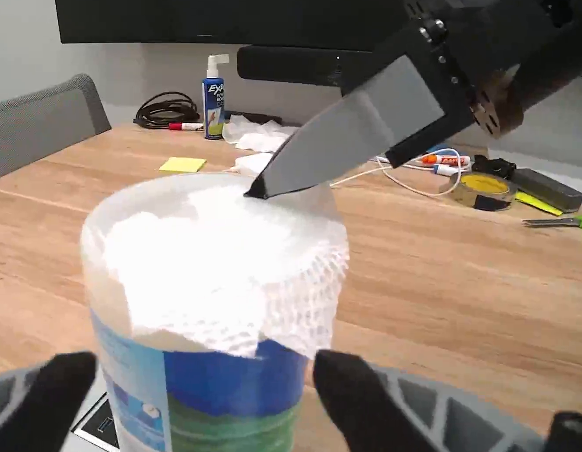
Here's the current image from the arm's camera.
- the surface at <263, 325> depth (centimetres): 13.5
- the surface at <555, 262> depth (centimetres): 59.8
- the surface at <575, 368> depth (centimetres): 41.9
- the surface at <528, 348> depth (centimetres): 44.3
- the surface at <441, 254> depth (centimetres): 59.8
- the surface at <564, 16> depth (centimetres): 16.6
